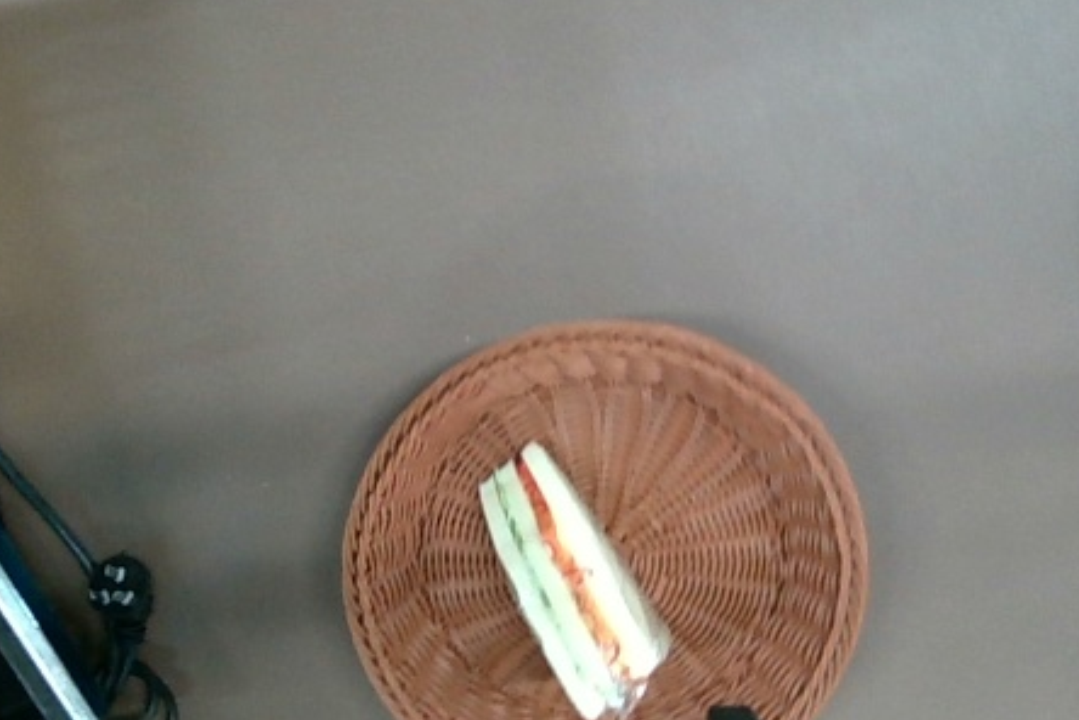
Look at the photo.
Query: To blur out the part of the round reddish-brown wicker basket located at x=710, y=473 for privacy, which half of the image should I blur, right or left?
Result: right
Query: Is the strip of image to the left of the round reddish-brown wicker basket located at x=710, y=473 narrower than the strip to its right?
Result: no
